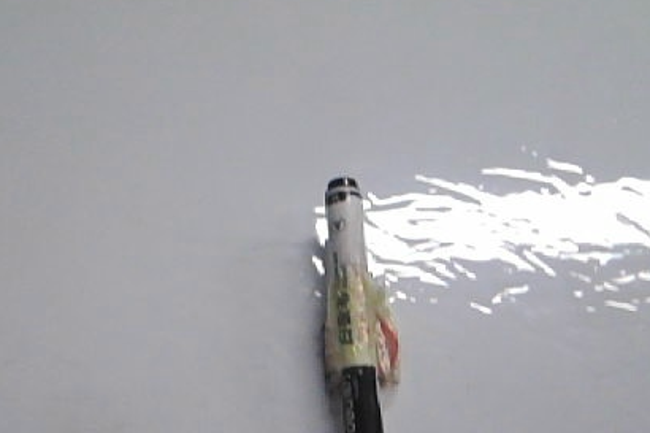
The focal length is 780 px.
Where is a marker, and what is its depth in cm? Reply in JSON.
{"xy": [351, 329], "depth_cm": 29.8}
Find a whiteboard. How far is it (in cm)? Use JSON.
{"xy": [57, 178], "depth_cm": 35.1}
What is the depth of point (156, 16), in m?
0.39
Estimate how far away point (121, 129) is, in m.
0.36
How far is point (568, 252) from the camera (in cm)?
34.0
